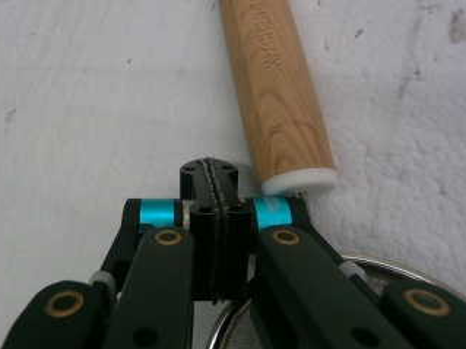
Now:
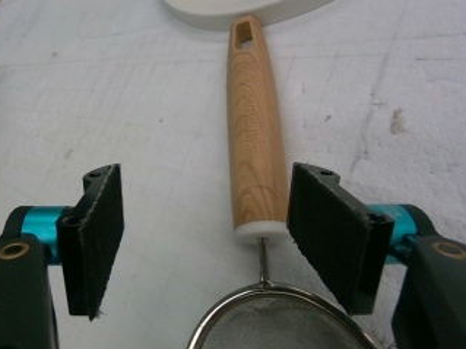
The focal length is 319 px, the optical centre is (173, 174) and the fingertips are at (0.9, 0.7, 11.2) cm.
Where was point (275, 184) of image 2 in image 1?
[314, 119]
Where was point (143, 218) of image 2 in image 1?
[119, 184]
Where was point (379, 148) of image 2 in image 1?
[435, 64]
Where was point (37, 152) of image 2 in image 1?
out of view
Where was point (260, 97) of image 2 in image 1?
[276, 6]
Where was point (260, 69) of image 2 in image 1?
out of view
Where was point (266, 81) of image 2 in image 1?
out of view
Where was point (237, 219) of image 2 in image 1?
[265, 170]
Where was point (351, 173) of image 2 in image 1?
[400, 100]
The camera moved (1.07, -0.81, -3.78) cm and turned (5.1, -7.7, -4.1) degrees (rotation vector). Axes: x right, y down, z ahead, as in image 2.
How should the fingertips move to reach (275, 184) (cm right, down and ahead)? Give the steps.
Match in image 1: (314, 119)
Lens distortion: small
Without the rotation = (314, 119) rotated by (-5.1, 7.7, 4.1) degrees = (370, 157)
Disparity in x = 370 - 275 = 95 px
Pixels from centre = 370 - 173 = 197 px
Depth = (focal length * move right - pixels from centre * move ahead) / disparity = (319 * 1.07 - 197 * (-3.78)) / 95 = (341.33 - (-744.66)) / 95 = 1085.99 / 95 = 11.4 cm
Right of the camera = (x - centre x) * depth / focal length = (275 - 173) * 11.4 / 319 = 3.6 cm
Down from the camera = (y - centre y) * depth / focal length = (184 - 174) * 11.4 / 319 = 0.4 cm
Offset = (right, down, depth) - fingertips = (3.6, 0.4, 11.4) - (0.9, 0.7, 11.2) = (2.7, -0.3, 0.2) cm
Would the fingertips close on that exact spot? maybe
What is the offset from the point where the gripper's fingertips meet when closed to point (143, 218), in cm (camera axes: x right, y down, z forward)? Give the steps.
Match in image 1: (119, 184)
Lens distortion: small
Without the rotation = (119, 184) rotated by (-5.1, 7.7, 4.1) degrees = (161, 210)
Disparity in x = 161 - 143 = 18 px
Pixels from centre = 161 - 173 = -12 px
Depth = (focal length * move right - pixels from centre * move ahead) / disparity = (319 * 1.07 - (-12) * (-3.78)) / 18 = (341.33 - 45.36) / 18 = 295.97 / 18 = 16.4 cm
Right of the camera = (x - centre x) * depth / focal length = (143 - 173) * 16.4 / 319 = -1.5 cm
Down from the camera = (y - centre y) * depth / focal length = (218 - 174) * 16.4 / 319 = 2.3 cm
Offset = (right, down, depth) - fingertips = (-1.5, 2.3, 16.4) - (0.9, 0.7, 11.2) = (-2.4, 1.6, 5.2) cm
Would the fingertips close on that exact spot? no
